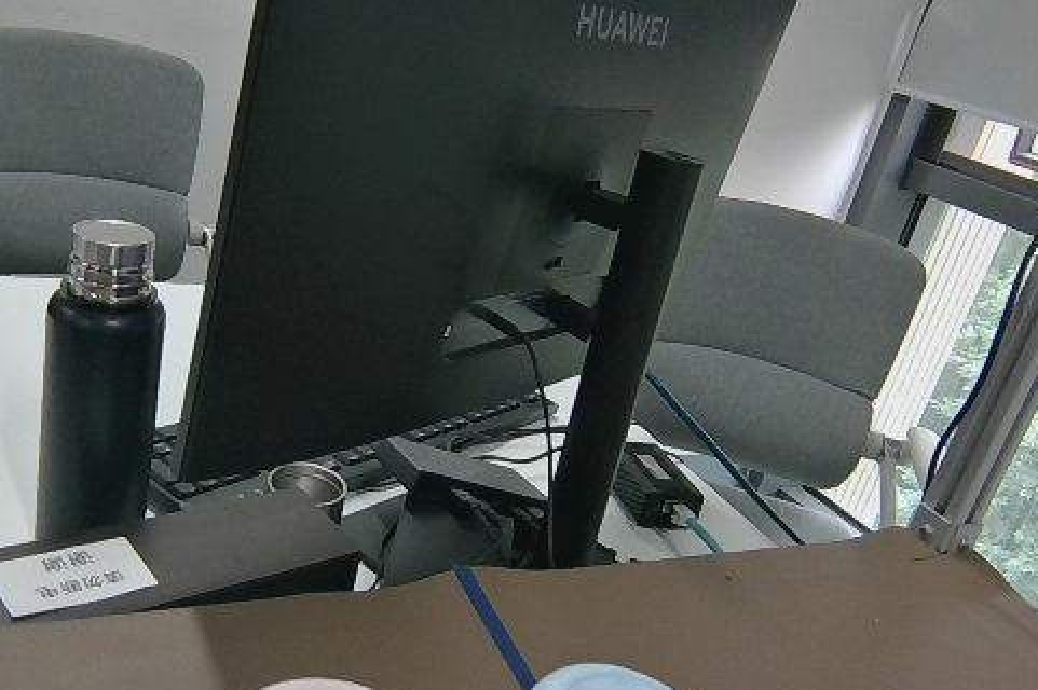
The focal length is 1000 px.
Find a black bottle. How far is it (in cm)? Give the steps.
Pixel: (102, 350)
Edges: (43, 377), (155, 383)
Size in pixels = sqrt((155 - 43)**2 + (383 - 377)**2) = 112 px
Physical size ~ 6.7 cm
Depth = focal length * physical size / size in pixels = 1000 * 6.7 / 112 = 59.8 cm
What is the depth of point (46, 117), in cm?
176.2
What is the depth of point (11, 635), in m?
0.45
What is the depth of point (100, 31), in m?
2.13
